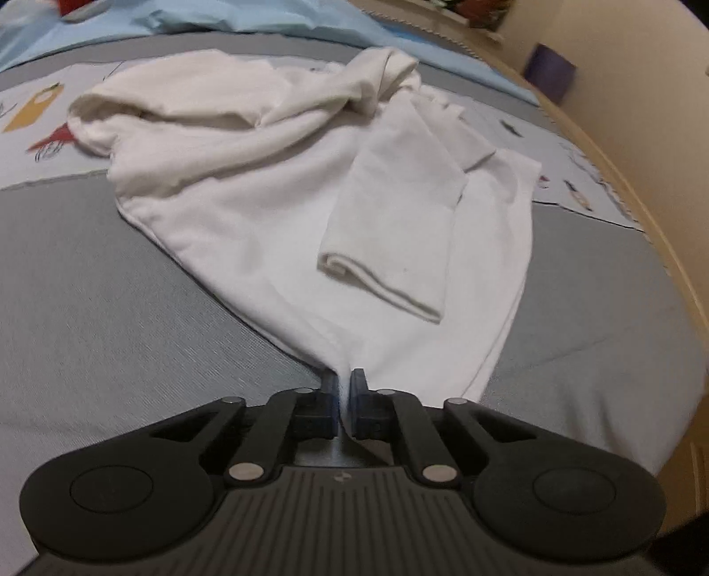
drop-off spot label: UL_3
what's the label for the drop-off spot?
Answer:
UL_3
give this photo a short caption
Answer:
black gripper pinching a white cloth
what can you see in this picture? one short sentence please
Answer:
a white piece of cloth, a black gripper, a grey surface with a printed strip, and some light blue fabric at the back.
Where along the depth axis is point [307, 542], counting from the camera (inches)?
Answer:
1.7 inches
What's the camera's distance to the crumpled white garment seen at [275, 186] (inches)?
Answer:
8.7 inches
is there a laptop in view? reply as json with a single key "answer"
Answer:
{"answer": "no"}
